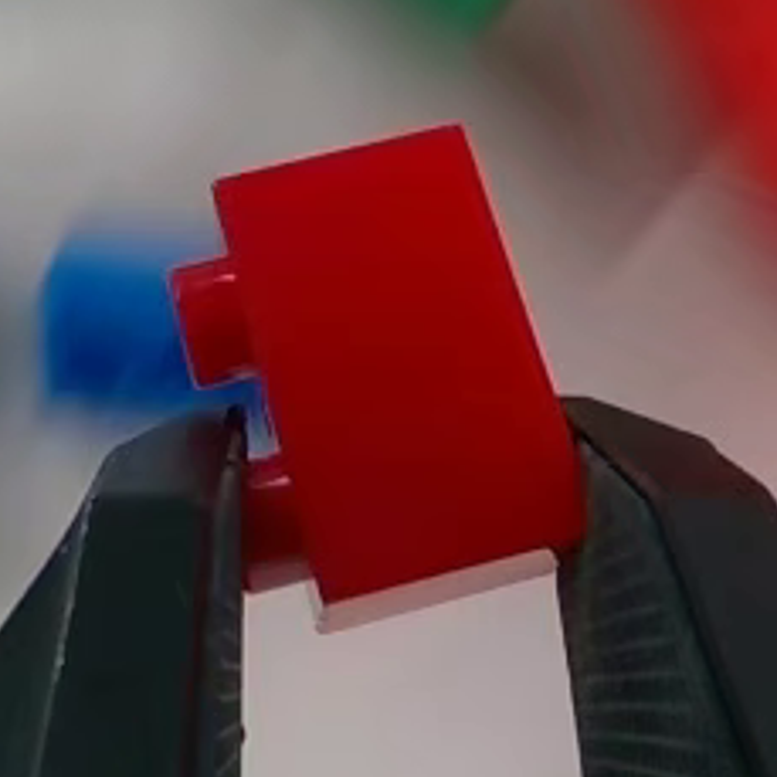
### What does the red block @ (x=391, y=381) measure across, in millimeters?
around 20 mm

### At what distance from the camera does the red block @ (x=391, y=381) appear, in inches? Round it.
around 4 in

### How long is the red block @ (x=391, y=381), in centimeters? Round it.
around 3 cm

